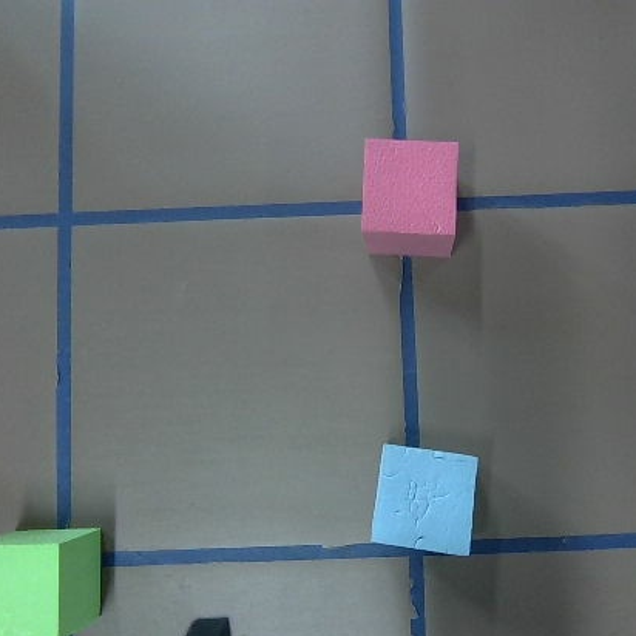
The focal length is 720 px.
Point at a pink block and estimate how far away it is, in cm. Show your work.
Position in the image: (409, 195)
Edge pixels: (408, 256), (411, 140)
Size in pixels = √((411 - 408)² + (256 - 140)²) = 116 px
Actual size ≈ 7.5 cm
Distance = focal length × actual size / size in pixels = 720 × 7.5 / 116 = 46.6 cm
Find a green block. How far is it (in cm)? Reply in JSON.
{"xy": [30, 584], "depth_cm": 42.7}
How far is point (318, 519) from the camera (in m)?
0.490
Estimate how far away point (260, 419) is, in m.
0.496
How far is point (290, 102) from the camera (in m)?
0.511
